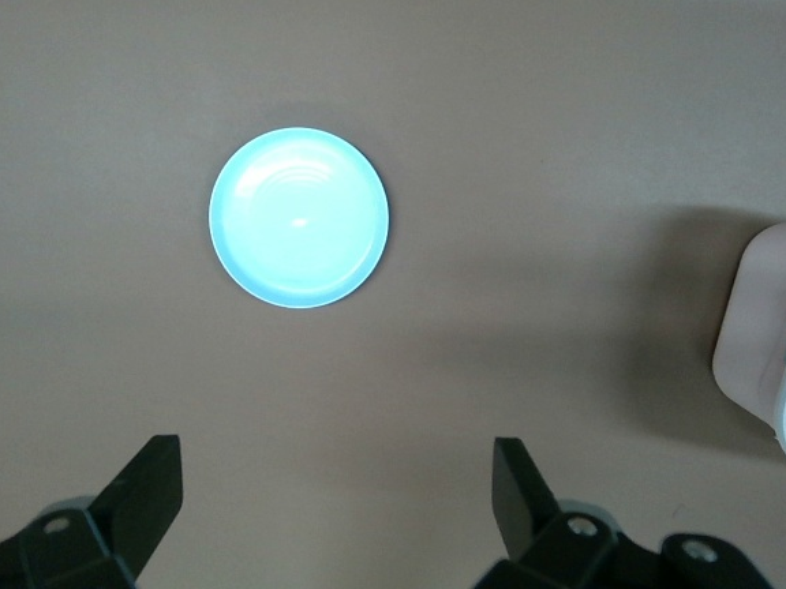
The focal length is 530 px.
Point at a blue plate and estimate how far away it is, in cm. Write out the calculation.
Location: (298, 210)
Opposite edges: (209, 218), (388, 218)
Apparent size = 388 − 209 = 179 px
Real size ≈ 18.5 cm
Distance from the camera = focal length × real size / apparent size = 530 × 18.5 / 179 = 54.8 cm
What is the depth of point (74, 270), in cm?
57.5
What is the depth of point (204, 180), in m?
0.559
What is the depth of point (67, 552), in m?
0.096
